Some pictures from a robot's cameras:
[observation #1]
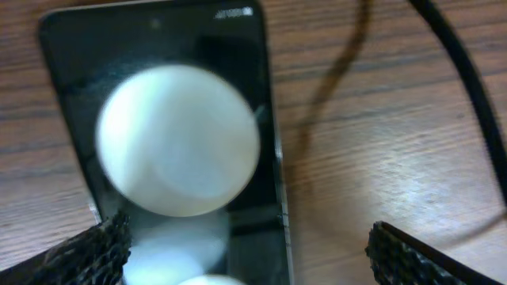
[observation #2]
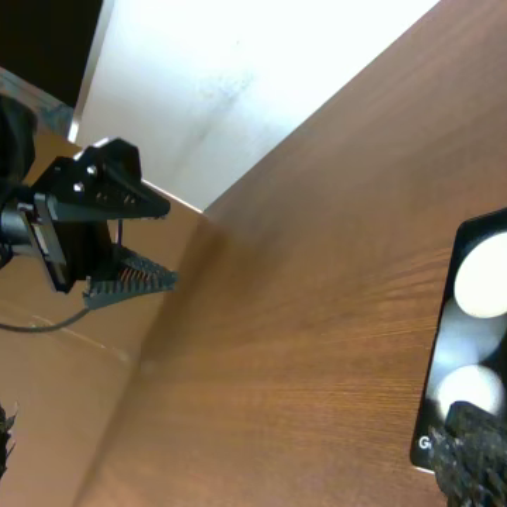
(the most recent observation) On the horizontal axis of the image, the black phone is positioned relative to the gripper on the right.
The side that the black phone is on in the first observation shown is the left.
